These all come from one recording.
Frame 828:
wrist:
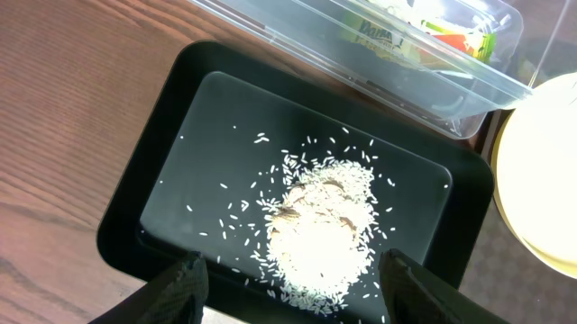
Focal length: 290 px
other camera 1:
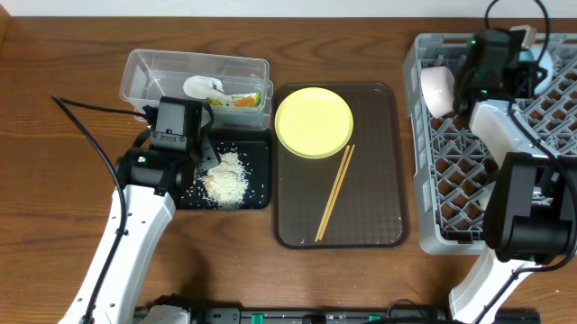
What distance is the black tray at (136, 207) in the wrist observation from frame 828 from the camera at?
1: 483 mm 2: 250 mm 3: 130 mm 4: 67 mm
2
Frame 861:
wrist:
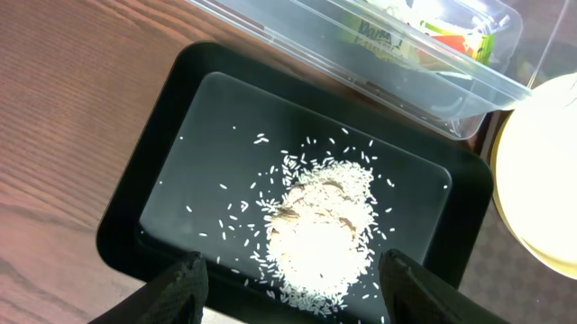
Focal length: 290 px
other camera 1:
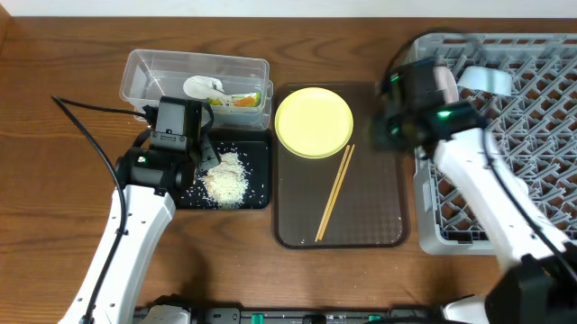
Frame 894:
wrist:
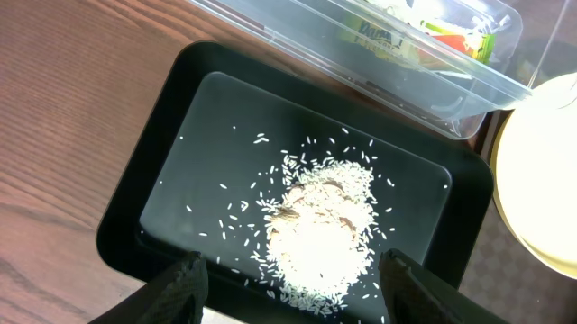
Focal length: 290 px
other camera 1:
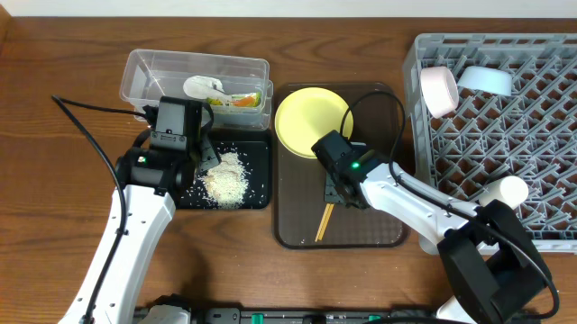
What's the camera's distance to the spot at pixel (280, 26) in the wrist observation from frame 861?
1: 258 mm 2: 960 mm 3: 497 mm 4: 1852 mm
1
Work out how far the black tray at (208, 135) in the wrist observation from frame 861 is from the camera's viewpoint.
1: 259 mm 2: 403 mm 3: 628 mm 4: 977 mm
1
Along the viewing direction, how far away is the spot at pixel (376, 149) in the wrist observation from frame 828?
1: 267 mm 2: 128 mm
1
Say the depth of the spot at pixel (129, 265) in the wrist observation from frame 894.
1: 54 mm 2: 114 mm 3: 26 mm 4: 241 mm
4
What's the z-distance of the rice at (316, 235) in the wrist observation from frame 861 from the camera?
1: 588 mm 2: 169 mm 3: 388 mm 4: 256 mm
4
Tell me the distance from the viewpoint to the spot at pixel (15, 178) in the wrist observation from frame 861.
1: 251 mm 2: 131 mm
1
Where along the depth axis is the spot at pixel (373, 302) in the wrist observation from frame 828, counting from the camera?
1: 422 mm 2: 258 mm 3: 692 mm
2
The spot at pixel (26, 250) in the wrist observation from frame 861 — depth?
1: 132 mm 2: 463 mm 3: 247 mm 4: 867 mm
3
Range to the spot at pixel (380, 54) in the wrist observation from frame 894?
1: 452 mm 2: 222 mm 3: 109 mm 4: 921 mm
2
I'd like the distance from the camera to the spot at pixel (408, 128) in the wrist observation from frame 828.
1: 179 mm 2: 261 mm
2
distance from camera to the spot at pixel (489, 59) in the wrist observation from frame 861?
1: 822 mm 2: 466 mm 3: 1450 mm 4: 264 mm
4
